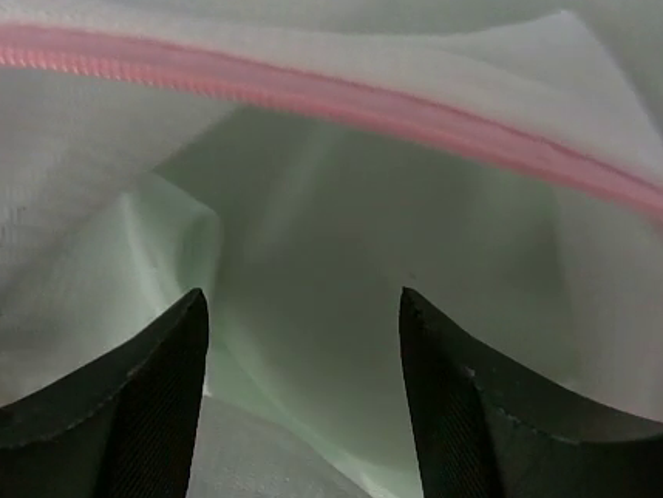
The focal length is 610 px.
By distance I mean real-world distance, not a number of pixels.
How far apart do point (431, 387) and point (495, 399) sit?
0.099 feet

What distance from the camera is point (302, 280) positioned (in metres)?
0.172

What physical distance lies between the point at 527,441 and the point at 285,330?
0.369 feet

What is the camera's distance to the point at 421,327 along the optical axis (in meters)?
0.122

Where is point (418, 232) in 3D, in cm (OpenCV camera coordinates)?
(2.4, -0.5, 17.1)

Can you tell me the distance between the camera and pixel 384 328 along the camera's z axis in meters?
0.171

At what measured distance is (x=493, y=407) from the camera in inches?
3.12

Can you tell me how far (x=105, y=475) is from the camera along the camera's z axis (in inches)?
2.91

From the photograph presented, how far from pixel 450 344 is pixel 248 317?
3.06 inches

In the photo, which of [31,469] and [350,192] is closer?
[31,469]

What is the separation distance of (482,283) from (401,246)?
25mm

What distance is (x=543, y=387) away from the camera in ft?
0.291

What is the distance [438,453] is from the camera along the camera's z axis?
0.354ft

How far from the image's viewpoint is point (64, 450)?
0.062 m

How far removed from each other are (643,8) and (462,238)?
0.292ft

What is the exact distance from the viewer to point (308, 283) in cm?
17.2

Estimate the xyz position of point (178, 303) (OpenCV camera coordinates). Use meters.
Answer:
(-0.033, 0.012, 0.131)

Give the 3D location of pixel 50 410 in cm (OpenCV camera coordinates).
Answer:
(-3.6, 2.1, 7.7)

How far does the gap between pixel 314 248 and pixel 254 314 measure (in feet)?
0.083
